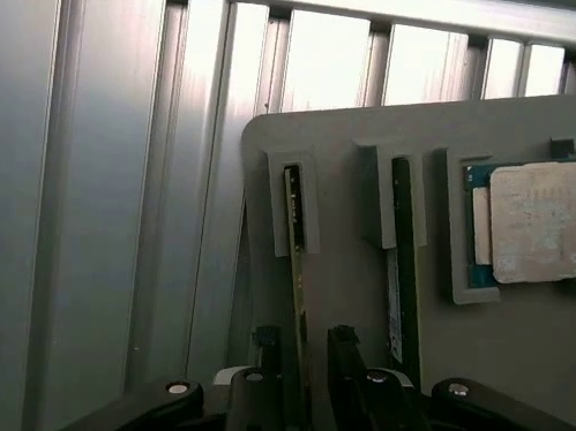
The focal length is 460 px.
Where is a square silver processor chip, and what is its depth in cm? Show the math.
Pixel: (547, 234)
Endpoints: (545, 162), (548, 280)
Size in pixels = √((548 − 545)² + (280 − 162)²) = 118 px
Physical size ≈ 4.3 cm
Depth = focal length × physical size / size in pixels = 460 × 4.3 / 118 = 16.8 cm
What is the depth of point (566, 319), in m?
0.180
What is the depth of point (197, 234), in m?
0.181
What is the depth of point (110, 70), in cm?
17.6
